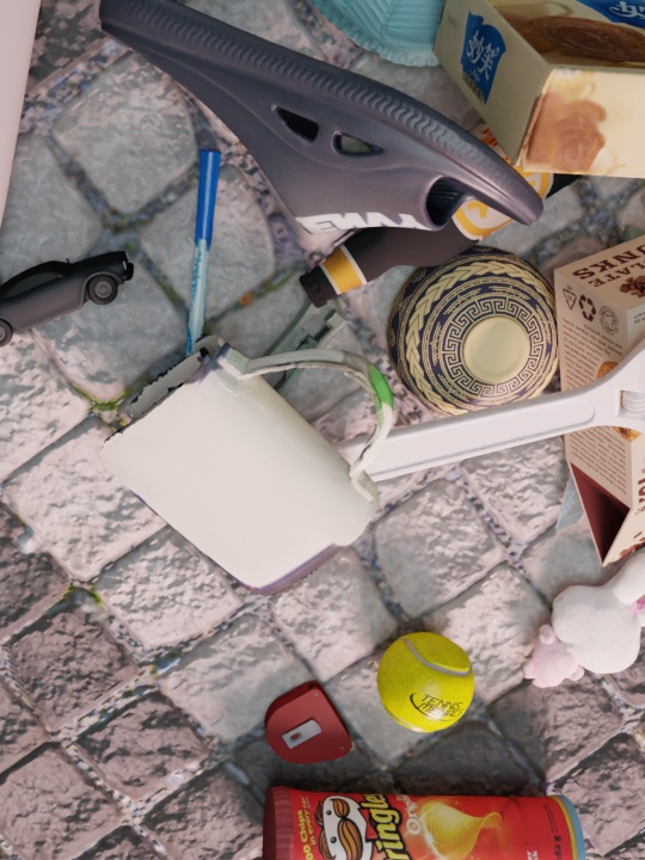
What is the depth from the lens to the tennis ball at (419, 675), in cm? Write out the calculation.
Opposite edges: (425, 631), (425, 732)
Physical size parallel to the image plane ≈ 6.9 cm
Apparent size = 732 - 631 = 101 px
Focal length ≈ 1100 px
Depth = focal length × physical size / apparent size = 1100 × 6.9 / 101 = 75.1 cm
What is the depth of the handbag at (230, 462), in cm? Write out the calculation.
Opposite edges: (172, 368), (366, 529)
Physical size parallel to the image plane ≈ 15.2 cm
Apparent size = √((366 - 172)² + (529 - 368)²) = 252 px
Depth = focal length × physical size / apparent size = 1100 × 15.2 / 252 = 66.3 cm
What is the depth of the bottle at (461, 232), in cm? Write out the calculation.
Opposite edges: (301, 276), (579, 176)
Physical size parallel to the image plane ≈ 17.8 cm
Apparent size = √((579 - 301)² + (276 - 176)²) = 295 px
Depth = focal length × physical size / apparent size = 1100 × 17.8 / 295 = 66.4 cm
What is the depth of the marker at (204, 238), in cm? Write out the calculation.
Opposite edges: (210, 150), (194, 349)
Physical size parallel to the image plane ≈ 12.4 cm
Apparent size = √((210 - 194)² + (349 - 150)²) = 200 px
Depth = focal length × physical size / apparent size = 1100 × 12.4 / 200 = 68.2 cm
